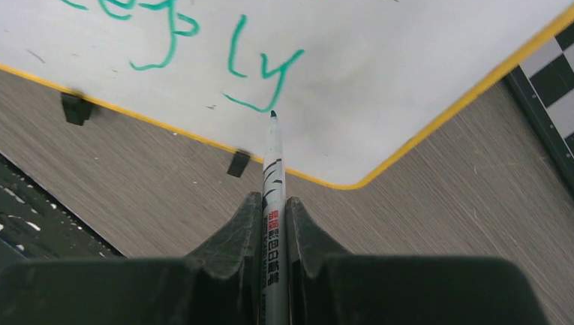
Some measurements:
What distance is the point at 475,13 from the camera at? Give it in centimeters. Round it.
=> 14 centimeters
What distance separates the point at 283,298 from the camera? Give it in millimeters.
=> 98 millimeters
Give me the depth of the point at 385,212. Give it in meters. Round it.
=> 0.33 meters
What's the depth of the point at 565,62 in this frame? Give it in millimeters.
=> 291 millimeters
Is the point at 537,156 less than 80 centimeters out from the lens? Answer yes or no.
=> yes
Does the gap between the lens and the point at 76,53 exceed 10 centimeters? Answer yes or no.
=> yes
